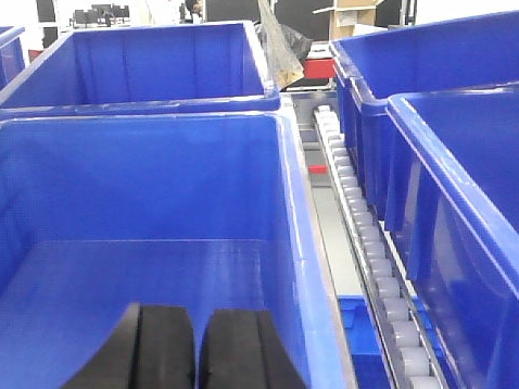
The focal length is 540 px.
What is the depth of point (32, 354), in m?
0.511
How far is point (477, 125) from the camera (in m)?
0.613
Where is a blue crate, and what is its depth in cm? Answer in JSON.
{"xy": [207, 67], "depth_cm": 105.6}
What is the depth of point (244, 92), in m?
0.990
